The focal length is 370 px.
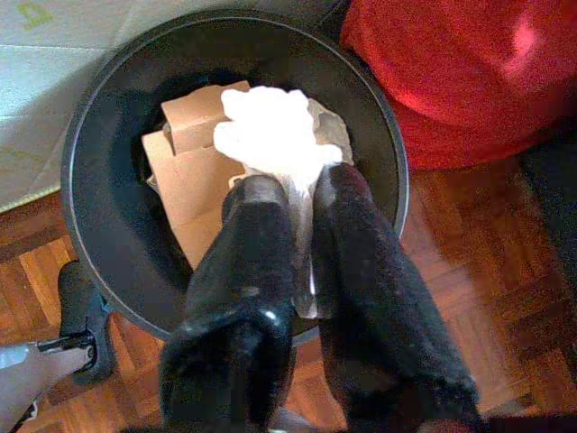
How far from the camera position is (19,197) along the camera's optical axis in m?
0.542

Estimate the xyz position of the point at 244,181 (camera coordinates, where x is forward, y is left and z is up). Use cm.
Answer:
(8.1, 1.0, 0.7)

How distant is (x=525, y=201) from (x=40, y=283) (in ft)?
2.738

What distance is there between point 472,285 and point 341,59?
505mm

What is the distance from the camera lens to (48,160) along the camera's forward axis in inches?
17.84

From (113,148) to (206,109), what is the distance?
0.102 metres

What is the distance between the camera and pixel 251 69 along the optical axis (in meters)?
0.382

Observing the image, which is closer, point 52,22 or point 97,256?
point 52,22

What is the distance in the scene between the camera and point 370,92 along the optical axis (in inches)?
12.27

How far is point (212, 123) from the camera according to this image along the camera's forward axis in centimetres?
39.7

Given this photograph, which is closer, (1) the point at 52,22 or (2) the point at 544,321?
(1) the point at 52,22

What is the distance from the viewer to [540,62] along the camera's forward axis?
0.840ft

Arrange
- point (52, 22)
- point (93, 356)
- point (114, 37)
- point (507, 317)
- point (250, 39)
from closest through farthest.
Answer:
1. point (52, 22)
2. point (114, 37)
3. point (250, 39)
4. point (93, 356)
5. point (507, 317)

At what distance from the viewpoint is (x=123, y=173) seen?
1.283 feet

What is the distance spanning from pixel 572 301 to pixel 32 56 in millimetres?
823

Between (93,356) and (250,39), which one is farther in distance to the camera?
(93,356)

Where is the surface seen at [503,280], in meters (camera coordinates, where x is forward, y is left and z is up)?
(0.642, -0.381, -0.120)

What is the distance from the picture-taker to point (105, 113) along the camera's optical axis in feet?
1.066

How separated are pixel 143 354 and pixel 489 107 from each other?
0.596 meters

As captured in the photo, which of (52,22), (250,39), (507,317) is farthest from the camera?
(507,317)

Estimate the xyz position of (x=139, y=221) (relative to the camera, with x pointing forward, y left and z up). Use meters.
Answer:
(0.409, 0.166, -0.010)

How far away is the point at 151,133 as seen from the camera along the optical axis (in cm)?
40.4

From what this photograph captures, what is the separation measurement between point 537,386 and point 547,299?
154 millimetres
